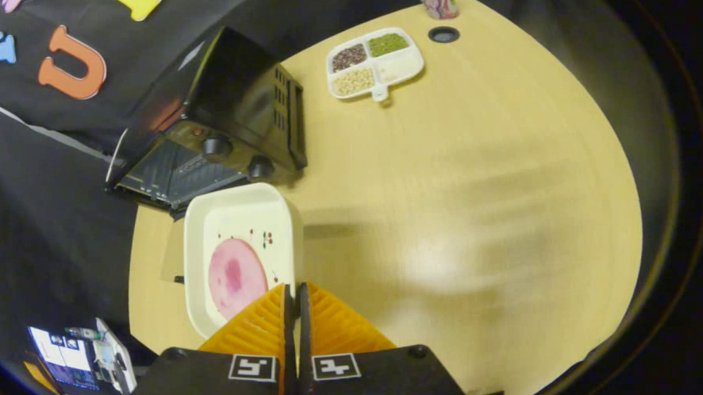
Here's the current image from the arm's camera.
The direct distance between the open oven at 228,125 and the white tray at 240,228 works out to 13.2 cm.
Measured from the camera, the closer of pixel 401,33 and the white tray at 240,228 is the white tray at 240,228.
Pixel 217,9 and the open oven at 228,125 differ in depth, and the closer of them is the open oven at 228,125.
From where the picture was taken, pixel 475,327 is about 20.4 cm away.
Pixel 447,113 lies at roughly 29.2 cm from the camera.
From the look of it, pixel 113,50 is 31.5 cm from the camera.
